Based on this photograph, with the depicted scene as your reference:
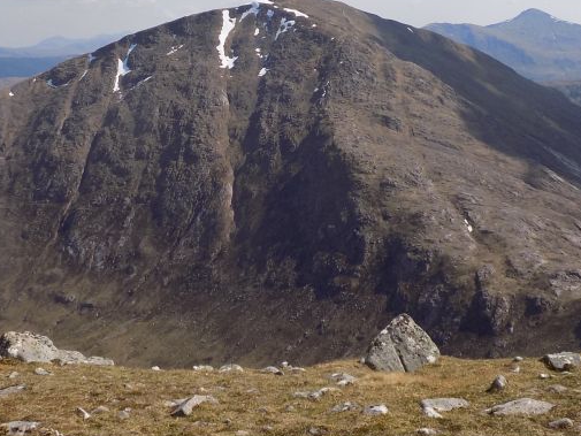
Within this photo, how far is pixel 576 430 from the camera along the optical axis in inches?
901

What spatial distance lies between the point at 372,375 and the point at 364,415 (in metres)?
8.58

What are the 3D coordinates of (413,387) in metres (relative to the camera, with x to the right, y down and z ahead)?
(6.24, 8.64, 31.62)

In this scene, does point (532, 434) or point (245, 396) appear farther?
point (245, 396)

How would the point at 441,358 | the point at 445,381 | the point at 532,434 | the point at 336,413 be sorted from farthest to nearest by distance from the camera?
the point at 441,358 → the point at 445,381 → the point at 336,413 → the point at 532,434

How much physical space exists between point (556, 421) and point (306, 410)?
1029cm

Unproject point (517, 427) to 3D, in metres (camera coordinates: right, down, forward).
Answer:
(8.53, 7.92, 23.55)

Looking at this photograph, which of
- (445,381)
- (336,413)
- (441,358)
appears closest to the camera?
(336,413)

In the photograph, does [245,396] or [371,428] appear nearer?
[371,428]

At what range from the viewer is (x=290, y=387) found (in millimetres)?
32888

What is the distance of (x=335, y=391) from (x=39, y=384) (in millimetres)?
16273

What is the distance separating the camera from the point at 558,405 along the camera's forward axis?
25.8m

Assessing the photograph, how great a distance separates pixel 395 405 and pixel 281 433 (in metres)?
6.28

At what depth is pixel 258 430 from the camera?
969 inches

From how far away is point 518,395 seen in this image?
27.9m

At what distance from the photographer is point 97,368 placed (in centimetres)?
3948

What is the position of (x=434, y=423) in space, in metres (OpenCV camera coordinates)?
(5.65, 8.15, 24.51)

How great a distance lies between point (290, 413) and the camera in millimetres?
27296

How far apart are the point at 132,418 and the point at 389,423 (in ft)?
36.9

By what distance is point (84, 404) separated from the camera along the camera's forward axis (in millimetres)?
29309

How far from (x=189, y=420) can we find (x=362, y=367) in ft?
46.1

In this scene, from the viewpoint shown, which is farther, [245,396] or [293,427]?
[245,396]

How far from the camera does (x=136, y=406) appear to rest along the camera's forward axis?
29.3 meters
